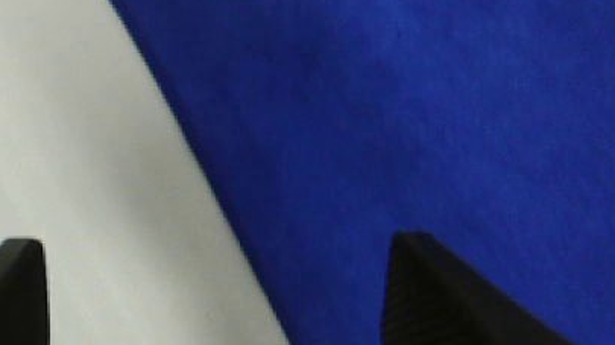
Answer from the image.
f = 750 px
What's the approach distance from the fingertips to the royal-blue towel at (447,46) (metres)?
About 0.213 metres.

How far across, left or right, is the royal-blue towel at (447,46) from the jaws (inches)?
4.2 inches to the right.

